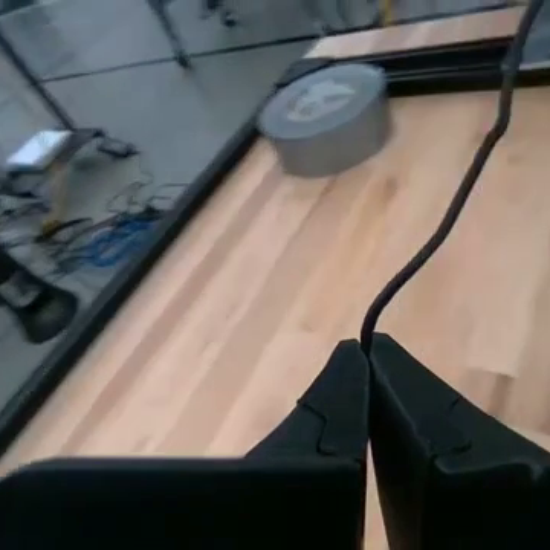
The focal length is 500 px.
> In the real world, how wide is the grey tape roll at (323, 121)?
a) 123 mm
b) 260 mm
a) 123 mm
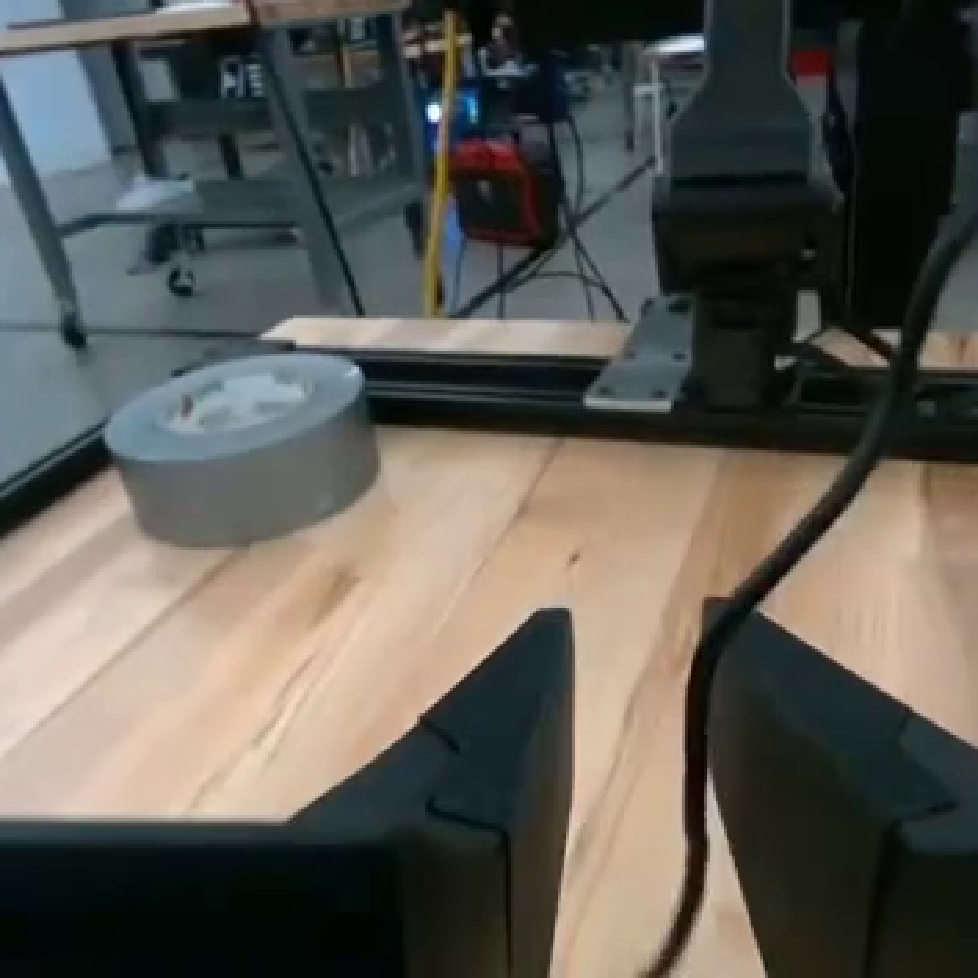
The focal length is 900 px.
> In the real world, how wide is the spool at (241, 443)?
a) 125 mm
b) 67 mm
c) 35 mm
a) 125 mm
